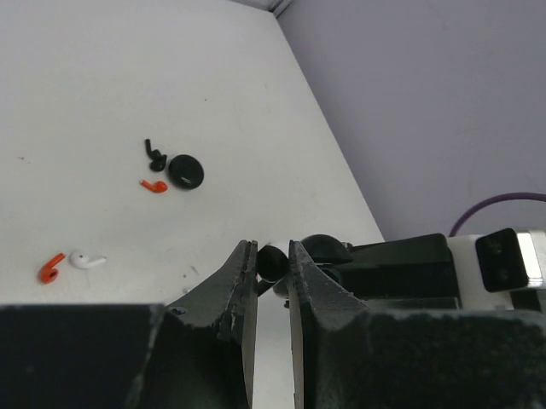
Query: I want to know how far the black puck is from the camera.
1: 30.9 centimeters
2: 15.4 centimeters
3: 21.8 centimeters
4: 43.8 centimeters
Result: 4
Query: How far is the black earbud at (x=158, y=164) from where the picture was taken?
1: 42.5 centimeters
2: 93.0 centimeters
3: 444.7 centimeters
4: 203.3 centimeters
Result: 1
Query: Would the black puck make it through a 9 centimeters-wide passage?
1: No
2: Yes
Result: 2
